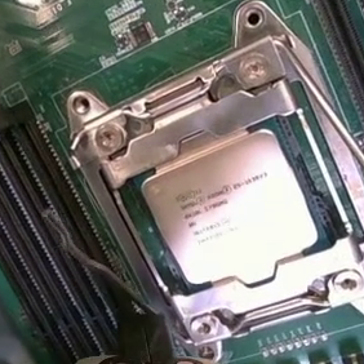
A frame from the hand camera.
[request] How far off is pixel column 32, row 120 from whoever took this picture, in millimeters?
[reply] Maybe 157 millimeters.
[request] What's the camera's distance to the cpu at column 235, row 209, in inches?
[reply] It's roughly 6.1 inches from the lens.
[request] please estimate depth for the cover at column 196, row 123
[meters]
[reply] The depth is 0.148 meters.
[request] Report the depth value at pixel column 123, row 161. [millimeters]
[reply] 153 millimeters, roughly.
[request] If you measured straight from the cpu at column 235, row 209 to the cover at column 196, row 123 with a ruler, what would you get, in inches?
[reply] My estimate is 1.1 inches.
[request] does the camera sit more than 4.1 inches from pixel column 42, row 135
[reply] Yes
